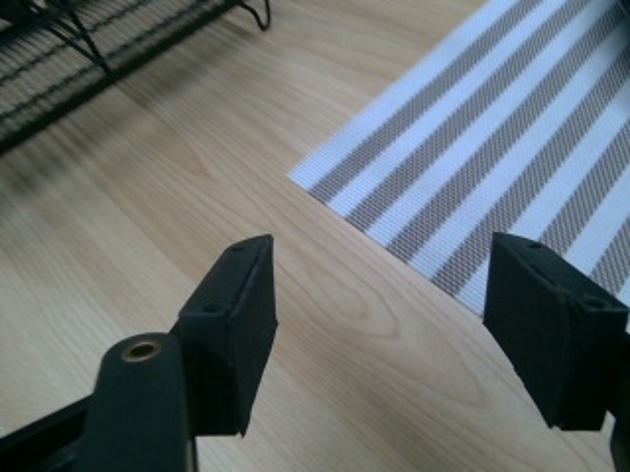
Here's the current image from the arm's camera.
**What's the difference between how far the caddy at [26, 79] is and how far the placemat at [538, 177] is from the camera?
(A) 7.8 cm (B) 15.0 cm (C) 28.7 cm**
(A)

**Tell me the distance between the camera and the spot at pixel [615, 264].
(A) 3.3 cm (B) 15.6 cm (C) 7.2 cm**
(B)

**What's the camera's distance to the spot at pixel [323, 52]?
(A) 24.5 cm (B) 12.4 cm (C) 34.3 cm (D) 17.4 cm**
(A)

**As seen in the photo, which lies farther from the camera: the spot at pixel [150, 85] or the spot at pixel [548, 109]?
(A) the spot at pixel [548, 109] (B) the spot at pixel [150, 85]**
(B)

